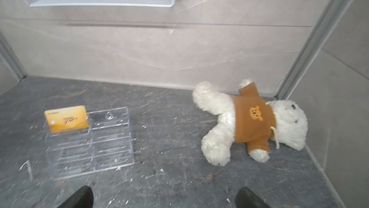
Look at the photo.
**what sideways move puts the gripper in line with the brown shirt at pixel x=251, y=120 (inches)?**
8.4 inches right, roughly.

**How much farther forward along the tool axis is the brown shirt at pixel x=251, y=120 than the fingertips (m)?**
That'd be 0.266 meters.

